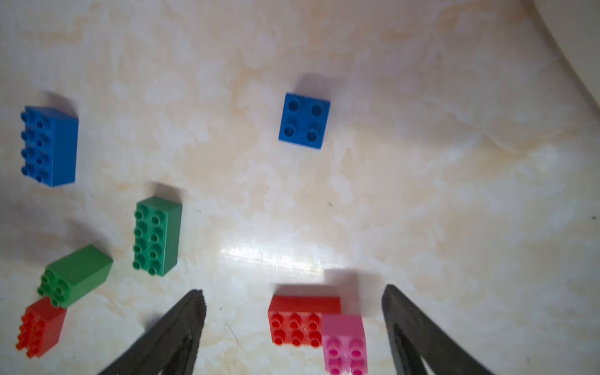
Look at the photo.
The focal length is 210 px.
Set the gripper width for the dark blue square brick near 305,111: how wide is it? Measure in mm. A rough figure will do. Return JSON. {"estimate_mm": 32}
